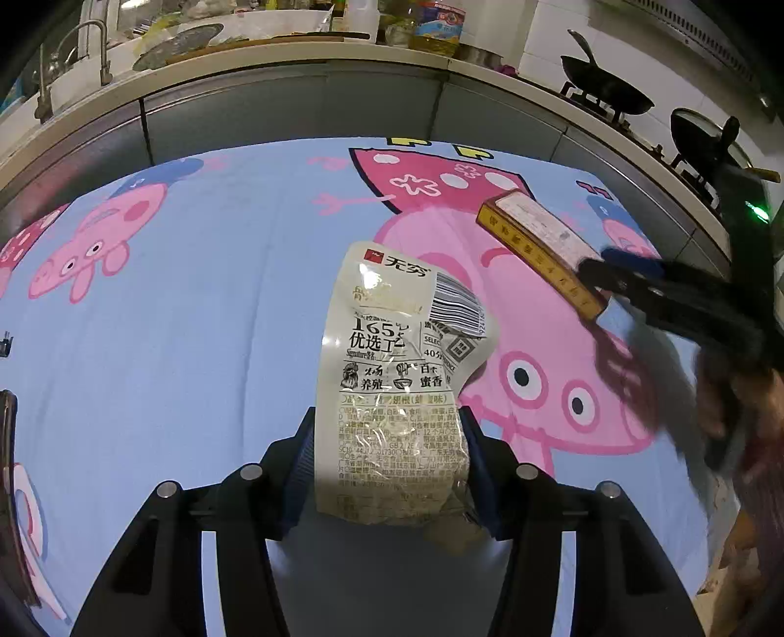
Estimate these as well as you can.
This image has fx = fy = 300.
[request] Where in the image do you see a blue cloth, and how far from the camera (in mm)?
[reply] (196, 319), 142 mm
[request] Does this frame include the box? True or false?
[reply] true
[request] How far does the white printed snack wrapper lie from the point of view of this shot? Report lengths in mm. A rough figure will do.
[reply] 111 mm
